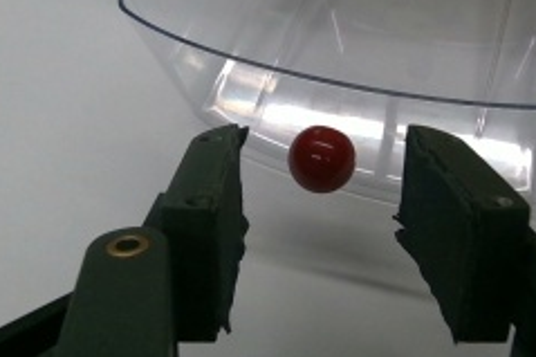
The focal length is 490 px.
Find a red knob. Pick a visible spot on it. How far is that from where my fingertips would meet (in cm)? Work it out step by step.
Where the fingertips would meet: pixel (322, 162), depth ≈ 11.2 cm
Red knob: pixel (321, 160), depth ≈ 12.3 cm
Forward = object depth − fingertip depth = 12.3 − 11.2 = 1.1 cm
Right of the fingertips ≈ 0.1 cm
Down from the fingertips ≈ 0.0 cm
Distance = √(forward² + right² + down²) = √(1.1² + 0.1² + 0.0²) = 1.1 cm
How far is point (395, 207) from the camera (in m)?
0.152
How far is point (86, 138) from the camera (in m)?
0.186
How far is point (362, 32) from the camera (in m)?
0.199
